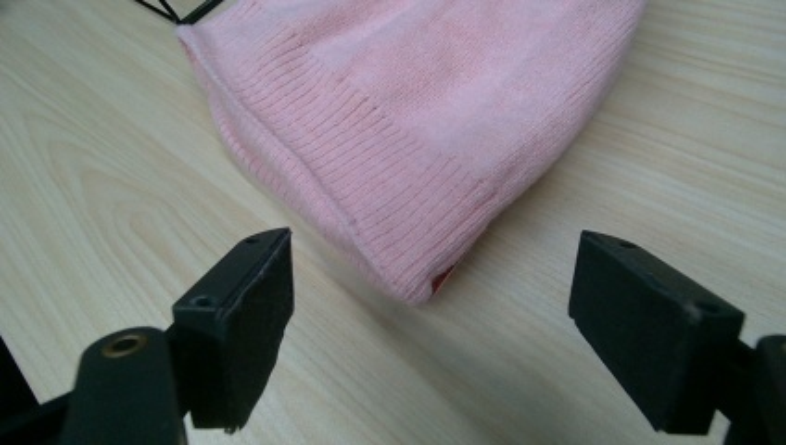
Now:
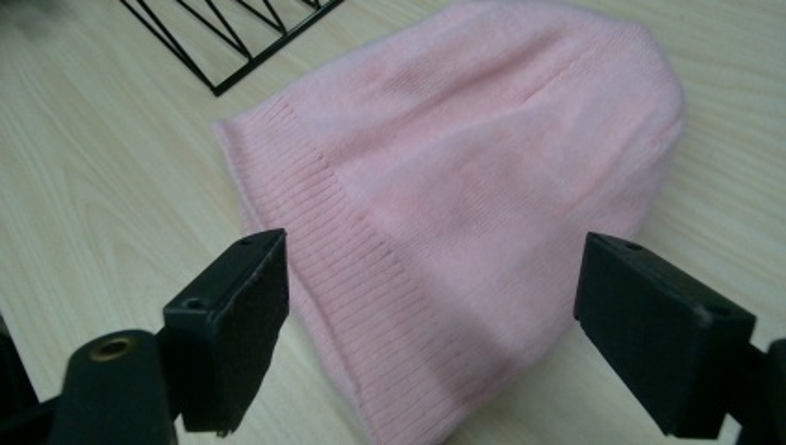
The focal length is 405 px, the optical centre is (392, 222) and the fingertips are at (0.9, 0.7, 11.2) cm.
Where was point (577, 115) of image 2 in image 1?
out of view
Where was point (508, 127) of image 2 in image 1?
out of view
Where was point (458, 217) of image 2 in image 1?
[444, 64]
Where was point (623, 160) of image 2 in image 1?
out of view
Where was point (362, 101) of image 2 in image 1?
out of view
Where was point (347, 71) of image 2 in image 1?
out of view
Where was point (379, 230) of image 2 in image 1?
[361, 87]
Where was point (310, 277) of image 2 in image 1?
[292, 141]
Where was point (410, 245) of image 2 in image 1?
[396, 98]
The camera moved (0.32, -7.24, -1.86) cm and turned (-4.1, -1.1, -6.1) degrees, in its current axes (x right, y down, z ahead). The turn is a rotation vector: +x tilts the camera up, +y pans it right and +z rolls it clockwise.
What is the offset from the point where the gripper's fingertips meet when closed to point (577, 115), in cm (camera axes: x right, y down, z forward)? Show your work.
In image 1: out of view, so can't triangulate
Estimated depth ≈ 18.4 cm
Right of the camera = (x - centre x) · depth / focal length = (577 - 392) · 18.4 / 405 = 8.4 cm
Down from the camera = (y - centre y) · depth / focal length = (115 - 222) · 18.4 / 405 = -4.9 cm
From the fingertips = (right, down, depth) - fingertips = (8.4, -4.9, 18.4) - (0.9, 0.7, 11.2) = (7.5, -5.6, 7.2) cm
Between the fingers? no
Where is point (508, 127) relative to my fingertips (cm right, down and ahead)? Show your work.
In image 1: out of view, so can't triangulate
Estimated depth ≈ 18.8 cm
Right of the camera = (x - centre x) · depth / focal length = (508 - 392) · 18.8 / 405 = 5.4 cm
Down from the camera = (y - centre y) · depth / focal length = (127 - 222) · 18.8 / 405 = -4.4 cm
From the fingertips = (right, down, depth) - fingertips = (5.4, -4.4, 18.8) - (0.9, 0.7, 11.2) = (4.5, -5.1, 7.6) cm
Between the fingers? no
